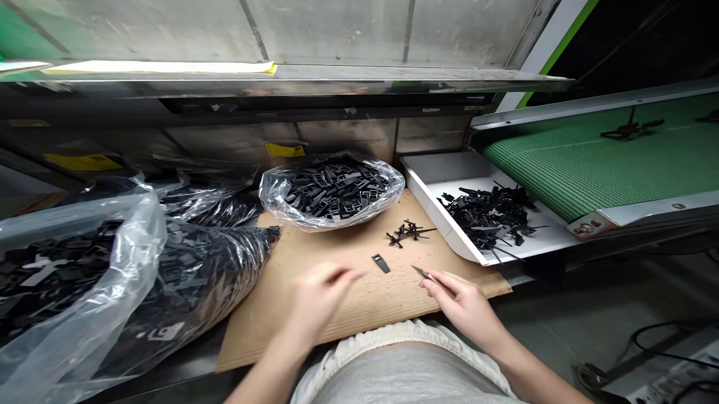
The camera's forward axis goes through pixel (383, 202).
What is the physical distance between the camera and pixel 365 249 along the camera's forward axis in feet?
1.450

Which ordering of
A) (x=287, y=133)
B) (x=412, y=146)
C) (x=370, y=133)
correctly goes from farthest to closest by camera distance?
(x=412, y=146) > (x=370, y=133) > (x=287, y=133)

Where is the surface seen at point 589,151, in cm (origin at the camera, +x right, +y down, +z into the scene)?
(47.9, -15.6, 41.5)

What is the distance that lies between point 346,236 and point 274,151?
0.347m

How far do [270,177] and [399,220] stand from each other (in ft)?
1.169

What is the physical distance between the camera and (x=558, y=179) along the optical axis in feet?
1.201

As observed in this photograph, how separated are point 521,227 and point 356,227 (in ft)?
1.444

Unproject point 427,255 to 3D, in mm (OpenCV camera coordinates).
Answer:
(105, 173, 433)

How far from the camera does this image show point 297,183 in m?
0.414

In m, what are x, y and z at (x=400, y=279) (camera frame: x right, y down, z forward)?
(0.035, 0.225, 0.386)

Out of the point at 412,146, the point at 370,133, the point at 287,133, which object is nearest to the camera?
the point at 287,133

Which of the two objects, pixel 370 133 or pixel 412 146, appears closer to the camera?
pixel 370 133

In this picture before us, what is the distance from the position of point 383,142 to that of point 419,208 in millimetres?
306

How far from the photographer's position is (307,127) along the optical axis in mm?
454

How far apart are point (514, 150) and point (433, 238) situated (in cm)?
36.3

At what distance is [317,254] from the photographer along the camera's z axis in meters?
0.429

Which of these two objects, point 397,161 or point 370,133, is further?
point 397,161

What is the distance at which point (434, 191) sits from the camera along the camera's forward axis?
0.615 metres

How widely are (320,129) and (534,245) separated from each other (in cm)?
64.2

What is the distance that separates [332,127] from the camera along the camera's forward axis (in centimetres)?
47.0

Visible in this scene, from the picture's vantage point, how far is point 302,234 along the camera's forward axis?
470mm

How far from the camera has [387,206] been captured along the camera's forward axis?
0.427 metres
